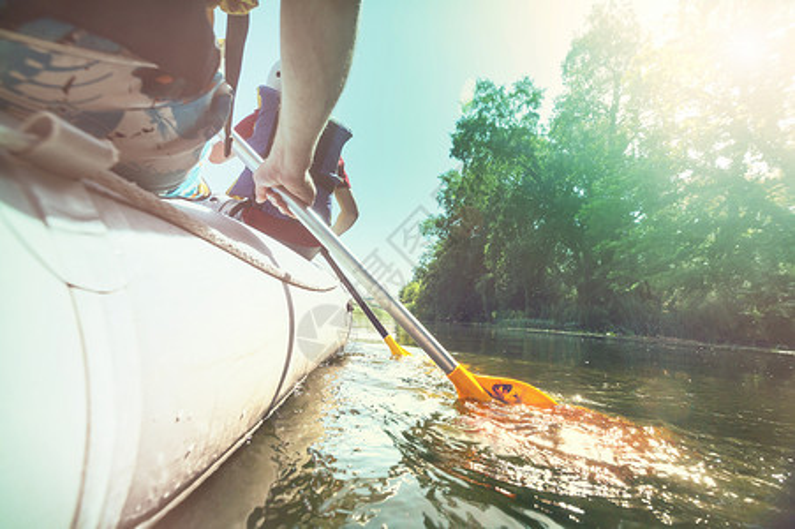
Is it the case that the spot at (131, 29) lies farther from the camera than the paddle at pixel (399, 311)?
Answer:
no
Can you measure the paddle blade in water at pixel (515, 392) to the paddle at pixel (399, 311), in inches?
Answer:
15.3 in
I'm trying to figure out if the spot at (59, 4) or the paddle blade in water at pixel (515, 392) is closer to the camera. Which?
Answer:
the spot at (59, 4)
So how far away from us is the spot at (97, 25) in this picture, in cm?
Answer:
50.1 cm
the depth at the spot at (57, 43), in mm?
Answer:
483 mm
